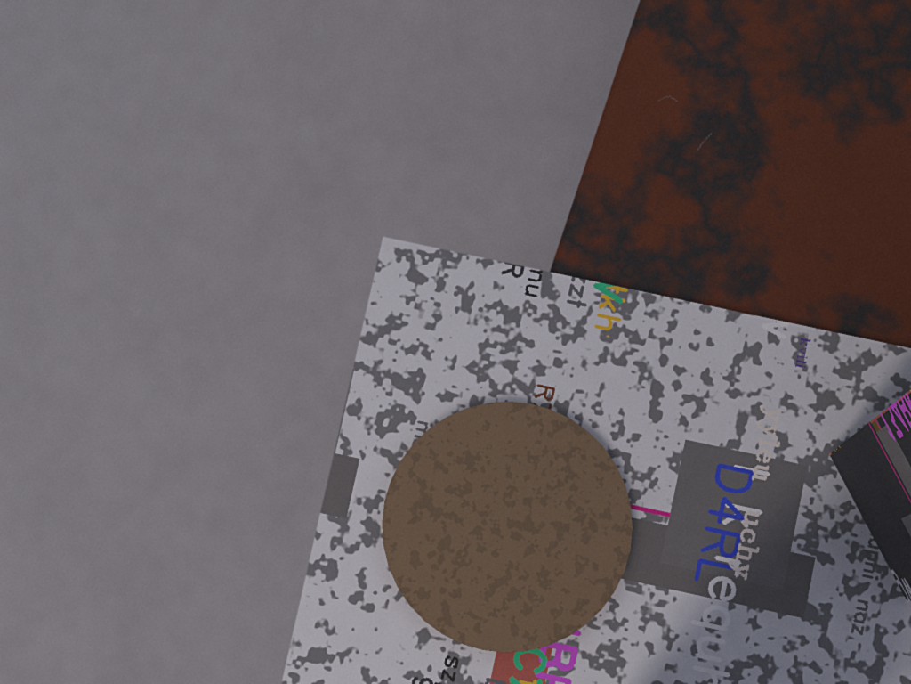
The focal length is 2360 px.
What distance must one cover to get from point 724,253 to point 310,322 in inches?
28.57

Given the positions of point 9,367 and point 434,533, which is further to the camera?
point 9,367

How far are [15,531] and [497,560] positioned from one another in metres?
0.77

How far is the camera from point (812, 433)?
82.9 centimetres

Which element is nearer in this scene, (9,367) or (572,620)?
(572,620)

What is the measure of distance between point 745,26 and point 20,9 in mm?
832

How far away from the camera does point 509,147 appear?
1.56 meters

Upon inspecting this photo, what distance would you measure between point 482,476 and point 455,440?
16 millimetres

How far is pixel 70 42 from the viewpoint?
1575 millimetres

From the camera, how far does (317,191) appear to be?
5.106ft

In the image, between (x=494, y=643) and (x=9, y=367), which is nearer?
(x=494, y=643)

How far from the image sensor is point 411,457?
826mm

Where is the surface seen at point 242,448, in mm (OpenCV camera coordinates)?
(-138, 69, 1530)

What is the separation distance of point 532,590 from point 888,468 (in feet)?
0.46

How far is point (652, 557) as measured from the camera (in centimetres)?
82.4

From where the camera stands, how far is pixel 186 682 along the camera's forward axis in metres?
1.51

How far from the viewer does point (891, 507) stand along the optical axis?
767 millimetres

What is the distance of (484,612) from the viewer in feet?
2.68

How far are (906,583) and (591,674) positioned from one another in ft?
0.37

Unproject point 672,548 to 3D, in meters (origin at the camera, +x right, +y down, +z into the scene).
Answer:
(0.076, 0.072, 0.824)

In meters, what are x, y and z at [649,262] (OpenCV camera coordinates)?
(0.070, -0.028, 0.843)
